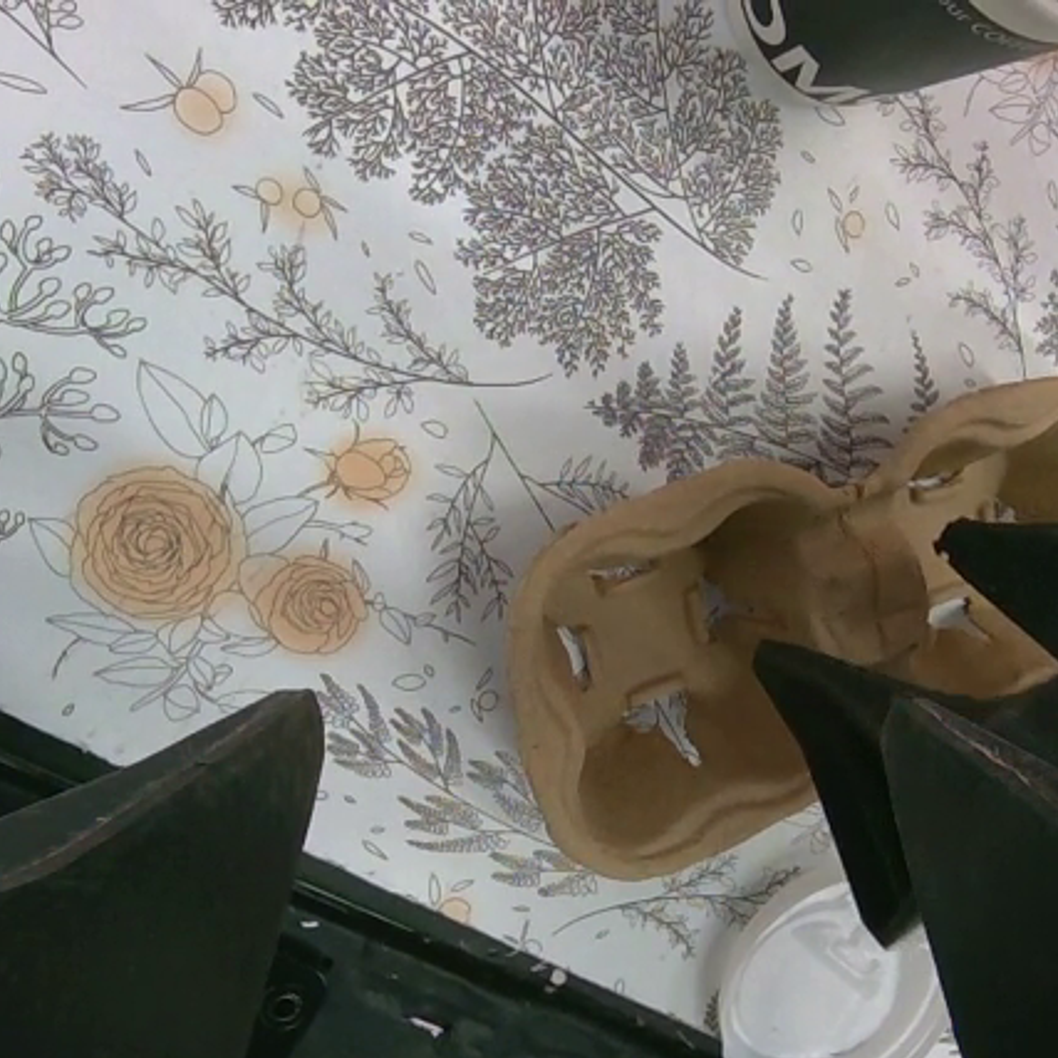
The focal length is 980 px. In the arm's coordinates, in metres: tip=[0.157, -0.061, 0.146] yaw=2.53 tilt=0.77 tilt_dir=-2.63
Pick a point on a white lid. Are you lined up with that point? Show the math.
White lid: at (826, 1014)
Going straight down, the gripper lands at: (423, 582)
Offset right in the image ≈ 0.139 m
Offset up in the image ≈ -0.167 m
Image right, in the arm's axes = (cos(yaw), sin(yaw)) = (cos(2.53), sin(2.53)) = (-0.819, 0.574)
Image up, in the arm's axes = (-sin(yaw), cos(yaw)) = (-0.574, -0.819)
Move = offset right × image right + offset up × image up = 0.139 × (-0.819, 0.574) + (-0.167) × (-0.574, -0.819) = (-0.018, 0.217) m
New position = tip + move = (0.157, -0.061) + (-0.018, 0.217) = (0.139, 0.156) m
Distance to move = √((-0.018)² + 0.217²) = 0.218 m
Lined up (within 0.02 m)? 0.218 ≥ 0.02, so no
